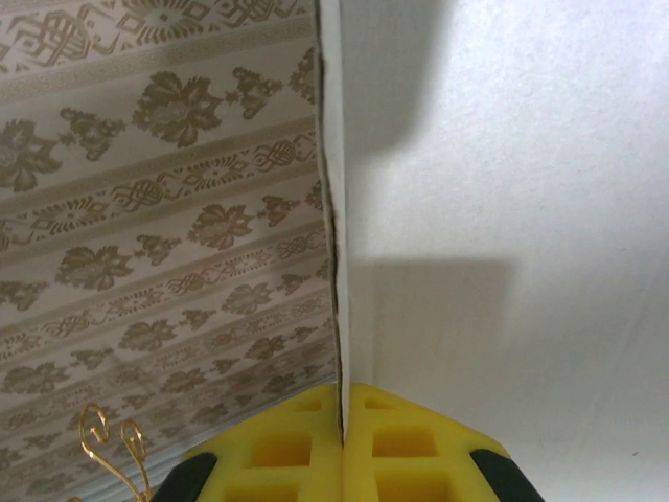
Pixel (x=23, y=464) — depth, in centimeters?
about 60.0 cm
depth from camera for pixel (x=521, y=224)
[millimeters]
about 118 mm
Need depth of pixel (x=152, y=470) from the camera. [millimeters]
about 745 mm
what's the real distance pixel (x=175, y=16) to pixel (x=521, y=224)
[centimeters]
about 29.6 cm
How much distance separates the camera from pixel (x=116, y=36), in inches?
about 11.3 in
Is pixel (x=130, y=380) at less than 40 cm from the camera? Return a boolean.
false
